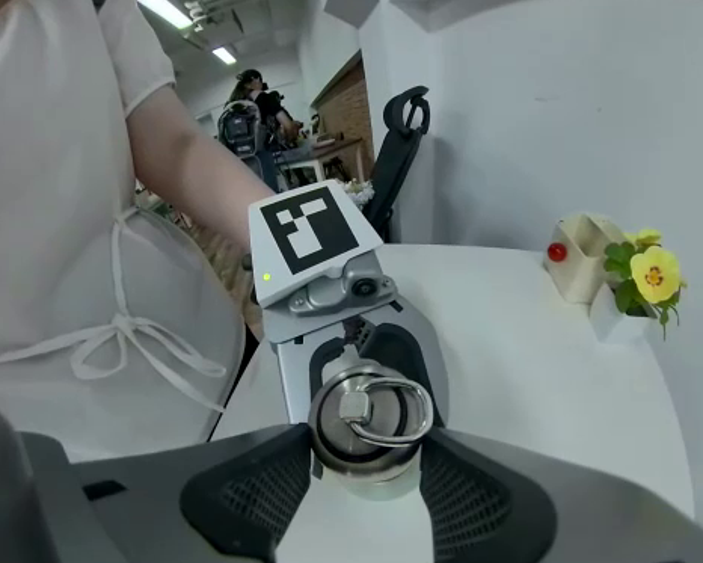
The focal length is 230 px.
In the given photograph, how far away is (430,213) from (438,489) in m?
1.244

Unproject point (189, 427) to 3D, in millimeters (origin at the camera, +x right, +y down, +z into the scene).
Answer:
(-200, 167, 211)

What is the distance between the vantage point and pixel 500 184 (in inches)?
26.18

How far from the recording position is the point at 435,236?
122.6cm

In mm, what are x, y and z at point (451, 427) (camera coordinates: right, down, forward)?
(101, 147, 189)

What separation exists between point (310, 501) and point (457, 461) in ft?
0.662

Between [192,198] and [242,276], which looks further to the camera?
[242,276]

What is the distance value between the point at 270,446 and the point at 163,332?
220 mm

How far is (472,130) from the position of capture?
703 mm

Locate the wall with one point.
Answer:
[643,86]

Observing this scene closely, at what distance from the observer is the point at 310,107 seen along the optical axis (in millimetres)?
3238

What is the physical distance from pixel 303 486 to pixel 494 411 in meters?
0.212

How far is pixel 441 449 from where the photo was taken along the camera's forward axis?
65 millimetres

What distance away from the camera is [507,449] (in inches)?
2.00

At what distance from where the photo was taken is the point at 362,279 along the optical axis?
0.149 metres

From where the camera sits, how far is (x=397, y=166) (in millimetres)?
648

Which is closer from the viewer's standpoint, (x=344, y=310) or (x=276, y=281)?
(x=276, y=281)

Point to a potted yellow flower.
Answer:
(652, 276)

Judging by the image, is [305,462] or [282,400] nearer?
[305,462]
